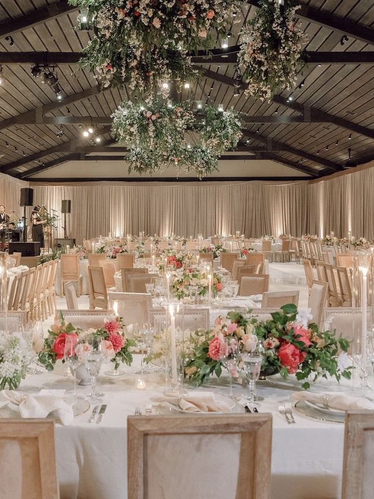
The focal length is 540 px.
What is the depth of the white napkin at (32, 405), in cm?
212.7
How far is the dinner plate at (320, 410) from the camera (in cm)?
215.0
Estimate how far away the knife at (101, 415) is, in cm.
221.1
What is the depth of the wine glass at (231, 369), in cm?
244.9
